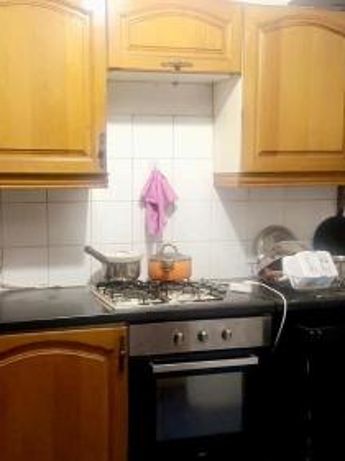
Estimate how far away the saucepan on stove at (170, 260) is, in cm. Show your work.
Edges: (147, 263), (192, 263)
True size ≈ 17.1 cm
Apparent size = 192 − 147 = 45 px
Focal length ≈ 560 px
Depth = focal length × true size / apparent size = 560 × 17.1 / 45 = 212.8 cm
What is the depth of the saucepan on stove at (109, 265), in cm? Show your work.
Edges: (83, 249), (141, 258)
True size ≈ 23.0 cm
Apparent size = √((141 − 83)² + (258 − 249)²) = 59 px
Depth = focal length × true size / apparent size = 560 × 23.0 / 59 = 218.3 cm
